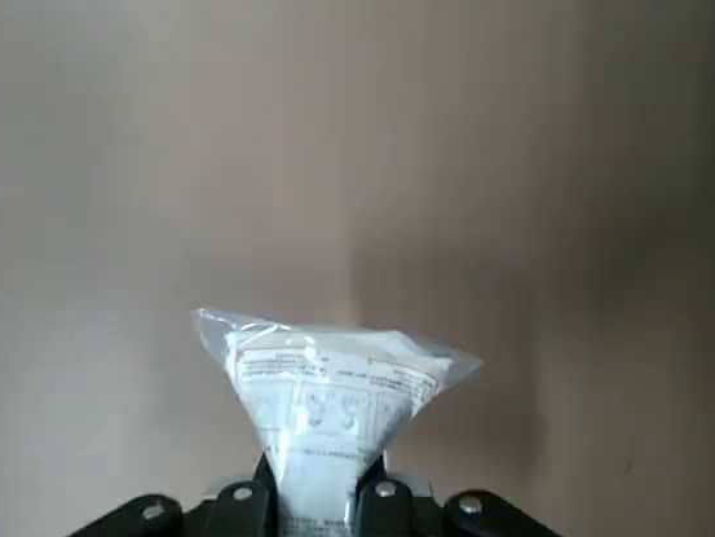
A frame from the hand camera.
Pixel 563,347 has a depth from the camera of 20 cm.
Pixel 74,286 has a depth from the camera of 22 cm.
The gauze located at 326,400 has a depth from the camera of 12 cm.
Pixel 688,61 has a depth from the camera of 19 cm.
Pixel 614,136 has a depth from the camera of 20 cm.
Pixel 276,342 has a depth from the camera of 14 cm.
